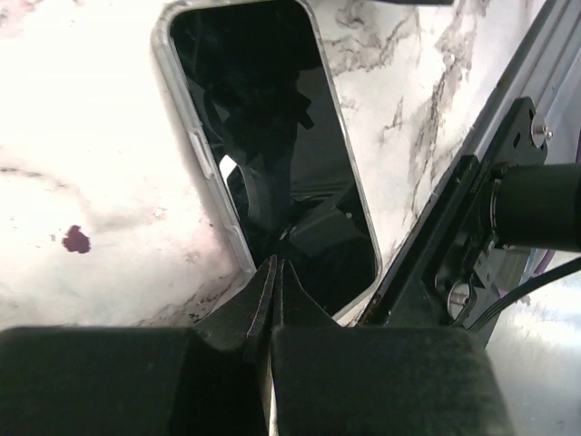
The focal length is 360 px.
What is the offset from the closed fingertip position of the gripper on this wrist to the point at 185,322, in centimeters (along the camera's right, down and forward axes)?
(-3.7, 2.2, -0.4)

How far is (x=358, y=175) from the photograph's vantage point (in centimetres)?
18.4

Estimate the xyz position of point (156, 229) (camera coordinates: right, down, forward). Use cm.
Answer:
(-5.3, 0.3, 13.6)

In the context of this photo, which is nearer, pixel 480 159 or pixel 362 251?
pixel 362 251

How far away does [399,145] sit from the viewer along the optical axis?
0.716 feet

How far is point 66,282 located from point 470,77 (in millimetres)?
282

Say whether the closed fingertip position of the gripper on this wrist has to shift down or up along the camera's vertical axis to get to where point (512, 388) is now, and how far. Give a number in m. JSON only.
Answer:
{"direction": "down", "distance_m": 0.141}

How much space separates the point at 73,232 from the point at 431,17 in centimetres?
23.9

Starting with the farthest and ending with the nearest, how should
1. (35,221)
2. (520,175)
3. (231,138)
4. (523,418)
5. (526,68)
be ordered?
(523,418) > (526,68) > (520,175) > (231,138) > (35,221)

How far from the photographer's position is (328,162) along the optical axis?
17.1 centimetres

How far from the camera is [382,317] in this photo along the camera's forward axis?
22.3 cm

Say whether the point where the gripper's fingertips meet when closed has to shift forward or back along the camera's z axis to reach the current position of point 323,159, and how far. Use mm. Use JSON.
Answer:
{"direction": "forward", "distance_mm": 21}

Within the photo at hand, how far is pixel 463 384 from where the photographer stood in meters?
0.030

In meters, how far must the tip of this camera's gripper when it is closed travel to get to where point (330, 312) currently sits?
0.048

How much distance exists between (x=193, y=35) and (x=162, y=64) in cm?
1.6

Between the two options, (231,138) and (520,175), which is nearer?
(231,138)

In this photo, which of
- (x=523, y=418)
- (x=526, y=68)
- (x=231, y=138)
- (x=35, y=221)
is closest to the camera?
(x=35, y=221)

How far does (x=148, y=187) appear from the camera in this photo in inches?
5.25

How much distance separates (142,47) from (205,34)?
0.023m

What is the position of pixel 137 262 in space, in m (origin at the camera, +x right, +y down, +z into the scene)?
(-0.059, 0.015, 0.133)

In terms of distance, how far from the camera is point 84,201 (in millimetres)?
121

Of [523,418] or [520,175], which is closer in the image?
[520,175]

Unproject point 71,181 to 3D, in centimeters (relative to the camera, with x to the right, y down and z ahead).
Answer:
(-7.5, -1.4, 11.9)

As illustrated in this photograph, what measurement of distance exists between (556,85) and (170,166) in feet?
1.281

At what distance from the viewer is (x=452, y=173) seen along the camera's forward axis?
10.09 inches

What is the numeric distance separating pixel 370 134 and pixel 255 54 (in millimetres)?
85

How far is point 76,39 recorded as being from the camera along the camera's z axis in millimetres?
117
